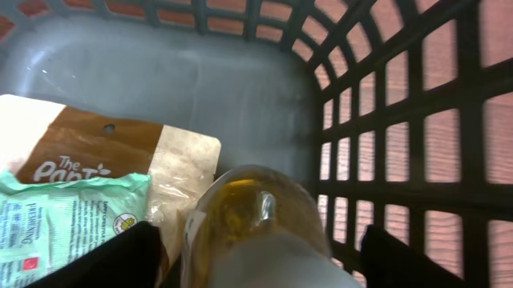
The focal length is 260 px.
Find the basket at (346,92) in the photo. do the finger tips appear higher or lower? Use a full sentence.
In the photo, the finger tips appear lower than the basket at (346,92).
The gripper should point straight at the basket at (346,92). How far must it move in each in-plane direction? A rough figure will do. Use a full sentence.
Relative to where the gripper currently aims, the basket at (346,92) lies 6 centimetres right and 3 centimetres up.
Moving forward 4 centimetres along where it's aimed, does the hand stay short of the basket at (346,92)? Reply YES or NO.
YES
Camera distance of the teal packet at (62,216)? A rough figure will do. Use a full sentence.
Judging by eye, the teal packet at (62,216) is 14 centimetres from the camera.
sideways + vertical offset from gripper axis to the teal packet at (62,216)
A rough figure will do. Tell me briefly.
Move 10 centimetres left and 2 centimetres down.
